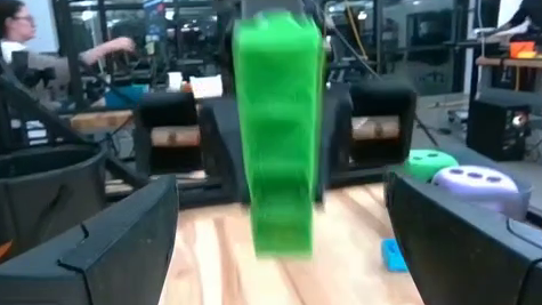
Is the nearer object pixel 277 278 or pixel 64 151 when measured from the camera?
pixel 277 278

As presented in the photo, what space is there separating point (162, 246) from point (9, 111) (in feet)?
1.833

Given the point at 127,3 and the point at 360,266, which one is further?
the point at 127,3

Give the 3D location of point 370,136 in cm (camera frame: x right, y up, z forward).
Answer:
(6.5, 1.1, 24.5)

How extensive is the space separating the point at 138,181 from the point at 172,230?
0.538 meters

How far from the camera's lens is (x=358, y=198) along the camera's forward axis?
64.0 cm

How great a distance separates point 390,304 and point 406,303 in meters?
0.016

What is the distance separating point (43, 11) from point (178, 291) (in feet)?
13.060

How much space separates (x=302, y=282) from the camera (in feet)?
1.404

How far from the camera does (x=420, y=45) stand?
5.069m

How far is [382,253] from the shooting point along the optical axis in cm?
46.3

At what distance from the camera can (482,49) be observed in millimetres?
3643

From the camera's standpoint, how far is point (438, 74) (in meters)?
5.278

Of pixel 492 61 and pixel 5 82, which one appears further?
pixel 492 61

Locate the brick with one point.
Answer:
(278, 134)

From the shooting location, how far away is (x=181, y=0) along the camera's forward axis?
3.589 metres

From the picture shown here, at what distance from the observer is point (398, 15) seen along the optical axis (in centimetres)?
485.7

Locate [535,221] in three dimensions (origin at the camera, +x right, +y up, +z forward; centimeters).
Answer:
(36.5, -9.4, 53.0)
